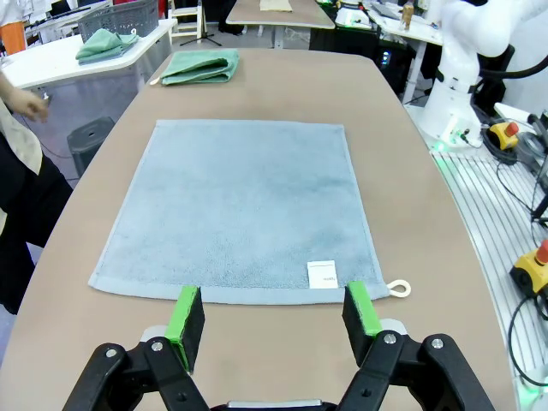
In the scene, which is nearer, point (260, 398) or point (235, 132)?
point (260, 398)

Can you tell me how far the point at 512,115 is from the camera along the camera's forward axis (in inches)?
37.65

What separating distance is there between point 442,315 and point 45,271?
1.618 ft

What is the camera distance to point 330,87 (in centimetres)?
66.1

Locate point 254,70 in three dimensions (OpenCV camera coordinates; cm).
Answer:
(-4.5, -34.7, 71.5)

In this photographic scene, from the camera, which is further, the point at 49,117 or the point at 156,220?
the point at 49,117

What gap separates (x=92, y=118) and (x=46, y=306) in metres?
2.445

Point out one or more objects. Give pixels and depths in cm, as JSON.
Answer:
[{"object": "mint green towel", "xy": [201, 67], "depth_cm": 65.8}, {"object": "pale grey-blue towel", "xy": [240, 205], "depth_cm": 40.9}]

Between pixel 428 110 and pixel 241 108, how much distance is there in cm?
54.8

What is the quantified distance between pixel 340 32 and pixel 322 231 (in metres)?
1.685

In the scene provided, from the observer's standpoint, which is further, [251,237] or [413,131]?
[413,131]

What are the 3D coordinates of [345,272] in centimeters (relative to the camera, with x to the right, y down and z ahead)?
(8.4, 7.1, 34.7)

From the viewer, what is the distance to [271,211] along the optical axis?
0.405m

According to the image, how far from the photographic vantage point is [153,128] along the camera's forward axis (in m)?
0.534

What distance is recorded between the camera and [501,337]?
280 millimetres

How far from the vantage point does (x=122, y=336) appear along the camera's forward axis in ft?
0.925

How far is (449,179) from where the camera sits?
683 mm

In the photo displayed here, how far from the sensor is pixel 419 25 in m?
1.661
